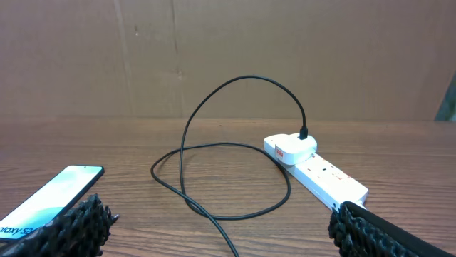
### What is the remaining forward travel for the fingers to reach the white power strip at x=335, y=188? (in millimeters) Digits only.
196

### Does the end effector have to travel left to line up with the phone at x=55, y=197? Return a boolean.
True

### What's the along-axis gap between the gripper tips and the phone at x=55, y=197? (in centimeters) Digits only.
20.5

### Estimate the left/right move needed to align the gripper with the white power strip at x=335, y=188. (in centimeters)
right: 15.7

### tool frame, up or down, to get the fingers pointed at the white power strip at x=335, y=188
down

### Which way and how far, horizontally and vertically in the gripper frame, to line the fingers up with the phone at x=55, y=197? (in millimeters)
left: 266, then down: 175

